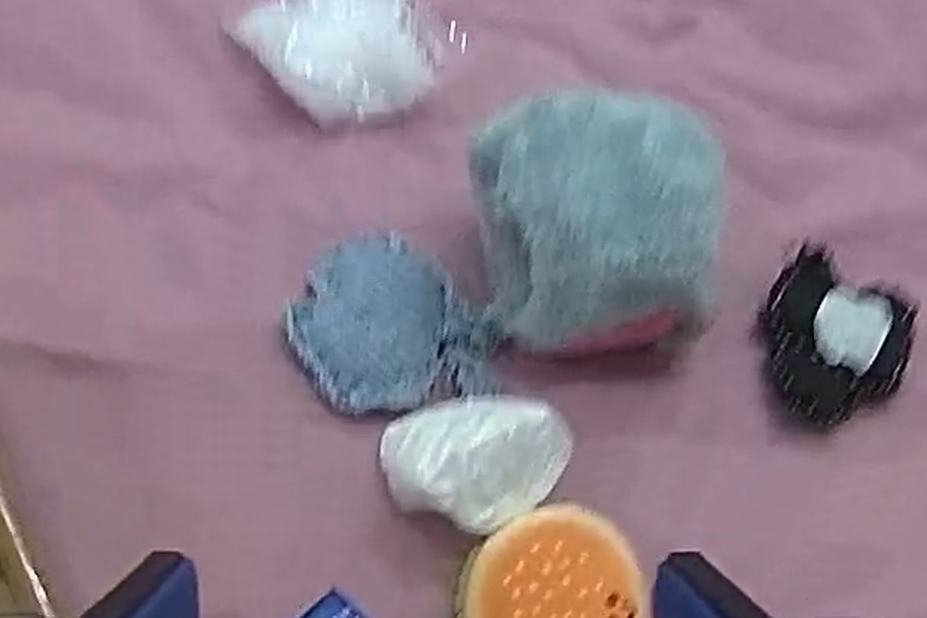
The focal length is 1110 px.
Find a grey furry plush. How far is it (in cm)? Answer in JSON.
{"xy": [594, 186], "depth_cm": 31.5}
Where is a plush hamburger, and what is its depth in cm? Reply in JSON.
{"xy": [554, 596], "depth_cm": 29.2}
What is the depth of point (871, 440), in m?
0.367
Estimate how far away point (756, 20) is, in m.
0.493
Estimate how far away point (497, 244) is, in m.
0.350
